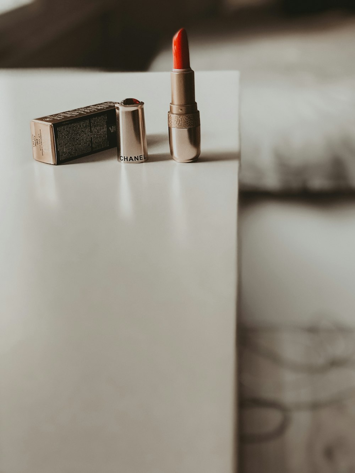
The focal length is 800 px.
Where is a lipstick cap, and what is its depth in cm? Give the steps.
Position in the image: (131, 131)
Edge pixels: (129, 98), (133, 162)
Span in pixels = sqrt((133 - 129)**2 + (162 - 98)**2) = 64 px
Actual span ~ 4.2 cm
Depth = focal length * actual span / span in pixels = 800 * 4.2 / 64 = 52.5 cm
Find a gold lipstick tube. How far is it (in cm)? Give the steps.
Position in the image: (184, 118)
Edge pixels: (181, 70), (185, 161)
Span in pixels = sqrt((185 - 181)**2 + (161 - 70)**2) = 91 px
Actual span ~ 6.0 cm
Depth = focal length * actual span / span in pixels = 800 * 6.0 / 91 = 52.7 cm
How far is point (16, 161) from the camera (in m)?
0.55
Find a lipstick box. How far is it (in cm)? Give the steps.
Position in the image: (74, 133)
Edge pixels: (32, 146), (115, 120)
Span in pixels = sqrt((115 - 32)**2 + (146 - 120)**2) = 87 px
Actual span ~ 5.8 cm
Depth = focal length * actual span / span in pixels = 800 * 5.8 / 87 = 53.3 cm
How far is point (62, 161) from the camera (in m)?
0.54
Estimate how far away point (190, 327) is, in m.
0.36
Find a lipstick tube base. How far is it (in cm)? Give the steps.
Position in the image: (185, 143)
Edge pixels: (184, 128), (185, 162)
Span in pixels = sqrt((185 - 184)**2 + (162 - 128)**2) = 34 px
Actual span ~ 2.3 cm
Depth = focal length * actual span / span in pixels = 800 * 2.3 / 34 = 54.1 cm
